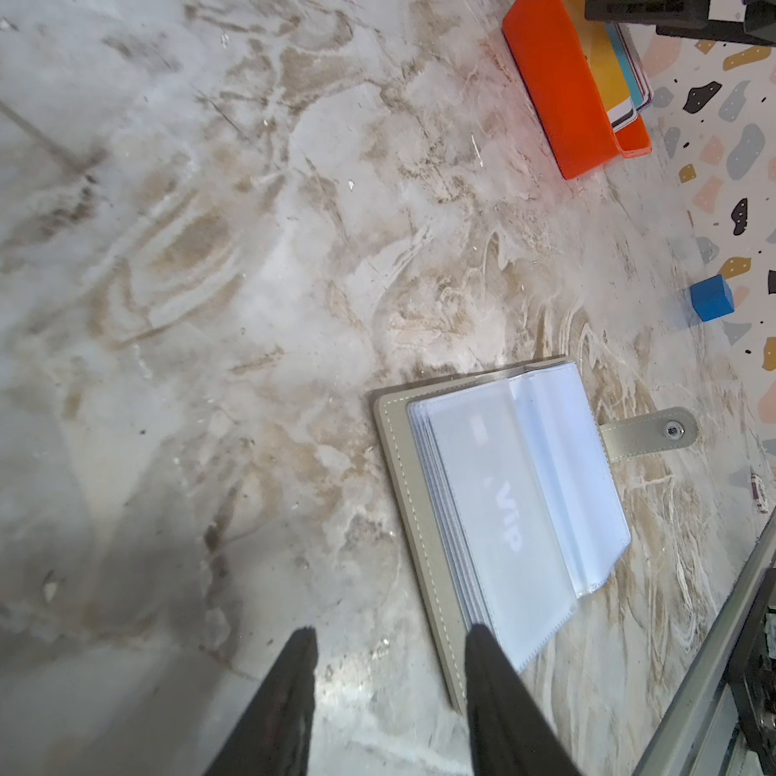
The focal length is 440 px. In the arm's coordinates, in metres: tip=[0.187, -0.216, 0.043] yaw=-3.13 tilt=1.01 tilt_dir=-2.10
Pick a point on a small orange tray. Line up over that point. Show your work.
Small orange tray: pixel (537, 25)
Going straight down, the gripper lands at: (301, 643)
Offset right in the image ≈ 0.137 m
Offset up in the image ≈ 0.342 m
Image right, in the arm's axes = (cos(yaw), sin(yaw)) = (cos(-3.13), sin(-3.13)) = (-1.000, -0.012)
Image up, in the arm's axes = (-sin(yaw), cos(yaw)) = (0.012, -1.000)
Move = offset right × image right + offset up × image up = 0.137 × (-1.000, -0.012) + 0.342 × (0.012, -1.000) = (-0.133, -0.344) m
Target = tip + move = (0.187, -0.216) + (-0.133, -0.344) = (0.054, -0.560) m
Length of the move = √((-0.133)² + (-0.344)²) = 0.369 m
Already lined up (within 0.02 m)? 0.369 ≥ 0.02, so no
